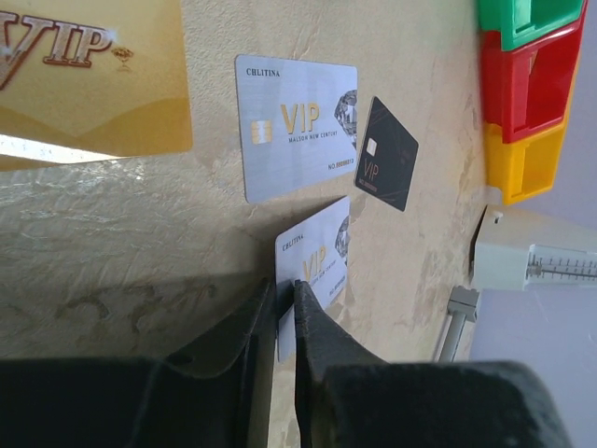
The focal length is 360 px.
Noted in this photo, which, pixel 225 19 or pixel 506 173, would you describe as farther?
pixel 506 173

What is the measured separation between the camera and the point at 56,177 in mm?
88

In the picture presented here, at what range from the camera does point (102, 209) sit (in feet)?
0.321

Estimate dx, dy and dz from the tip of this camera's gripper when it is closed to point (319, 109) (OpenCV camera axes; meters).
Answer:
(0.015, -0.079, 0.020)

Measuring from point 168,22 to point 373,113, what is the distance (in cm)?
13.3

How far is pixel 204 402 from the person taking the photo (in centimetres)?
4.6

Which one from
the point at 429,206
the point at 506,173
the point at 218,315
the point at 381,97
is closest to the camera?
the point at 218,315

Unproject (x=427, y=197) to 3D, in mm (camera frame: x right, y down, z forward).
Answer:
(108, -26, 317)

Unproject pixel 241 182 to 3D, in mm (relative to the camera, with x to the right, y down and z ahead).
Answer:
(-24, -17, 137)

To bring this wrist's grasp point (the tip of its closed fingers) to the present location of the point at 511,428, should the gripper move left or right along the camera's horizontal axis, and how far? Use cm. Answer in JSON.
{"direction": "right", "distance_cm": 2.5}

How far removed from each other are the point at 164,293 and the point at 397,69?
19.4 centimetres

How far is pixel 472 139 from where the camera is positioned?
409mm

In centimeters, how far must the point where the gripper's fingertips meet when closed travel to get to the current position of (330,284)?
5.4

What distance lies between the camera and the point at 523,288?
50.5 cm

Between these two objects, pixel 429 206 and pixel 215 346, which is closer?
pixel 215 346

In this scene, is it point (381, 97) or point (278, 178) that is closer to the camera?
point (278, 178)

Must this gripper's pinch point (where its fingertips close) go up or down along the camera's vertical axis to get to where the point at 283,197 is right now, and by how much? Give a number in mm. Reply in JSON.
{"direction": "up", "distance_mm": 37}

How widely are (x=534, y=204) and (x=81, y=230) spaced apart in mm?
700

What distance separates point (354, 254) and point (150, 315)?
0.134m

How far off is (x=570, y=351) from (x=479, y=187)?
35.0 centimetres

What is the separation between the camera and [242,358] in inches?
2.87

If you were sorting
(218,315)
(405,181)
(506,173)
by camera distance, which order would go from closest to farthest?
(218,315), (405,181), (506,173)

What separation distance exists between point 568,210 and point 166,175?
2.239 ft

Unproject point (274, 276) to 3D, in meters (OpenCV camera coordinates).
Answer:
(-0.012, 0.020, 0.149)

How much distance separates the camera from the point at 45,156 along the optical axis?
8.5 centimetres

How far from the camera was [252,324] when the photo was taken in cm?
9.5

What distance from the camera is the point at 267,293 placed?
12.4 centimetres
